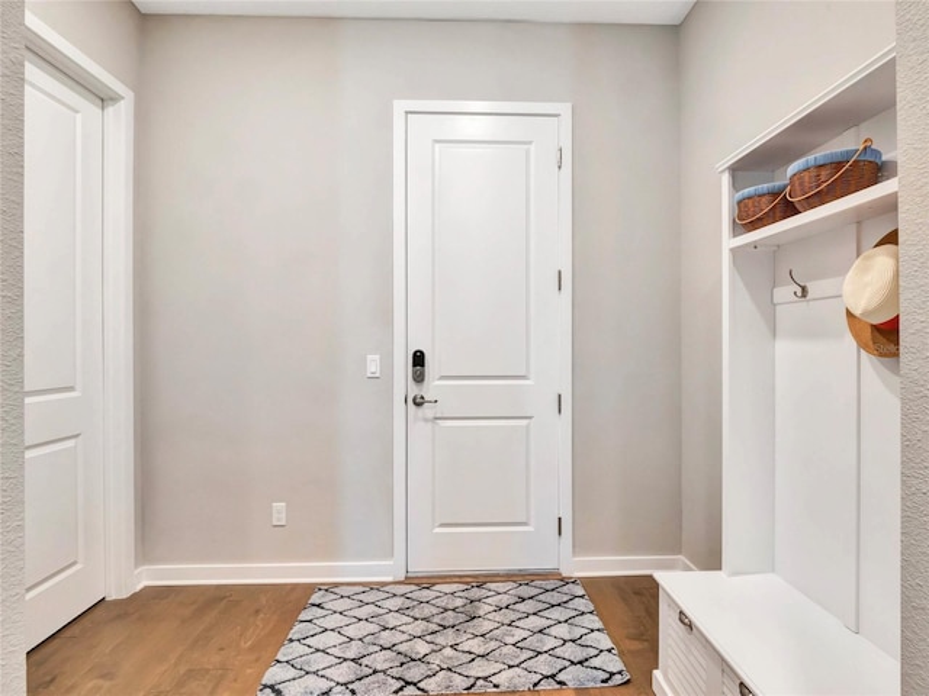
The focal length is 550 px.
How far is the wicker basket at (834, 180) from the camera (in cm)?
136.3
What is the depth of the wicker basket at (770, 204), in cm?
164.9
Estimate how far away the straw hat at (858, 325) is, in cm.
129.5
